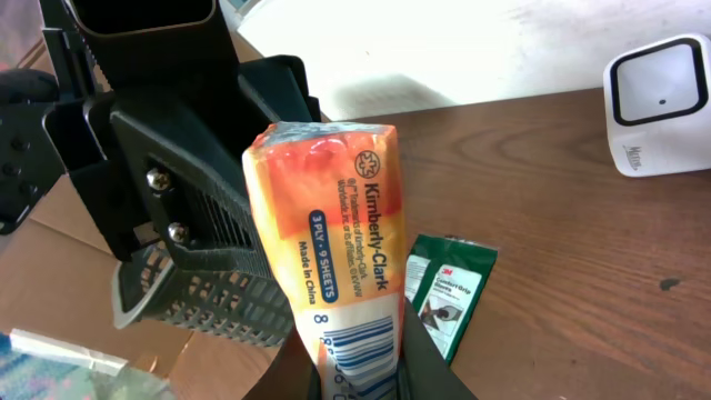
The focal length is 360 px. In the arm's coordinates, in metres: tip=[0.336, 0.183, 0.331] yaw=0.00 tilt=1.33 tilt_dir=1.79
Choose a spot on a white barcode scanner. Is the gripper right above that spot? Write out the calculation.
White barcode scanner: pixel (658, 109)
Where the gripper would land: below the image
Error right in the image ≈ 0.170 m
Error up in the image ≈ 0.282 m
Image right, in the arm's axes = (cos(yaw), sin(yaw)) = (cos(0.00), sin(0.00)) = (1.000, 0.000)
Image up, in the arm's axes = (-sin(yaw), cos(yaw)) = (0.000, 1.000)
Move = error right * image right + error up * image up = 0.170 * (1.000, 0.000) + 0.282 * (0.000, 1.000) = (0.170, 0.282) m
New position = tip + move = (0.336, 0.183) + (0.170, 0.282) = (0.506, 0.465) m
Distance to move = sqrt(0.170^2 + 0.282^2) = 0.329 m
Lined up (within 0.02 m)? 0.329 >= 0.02, so no
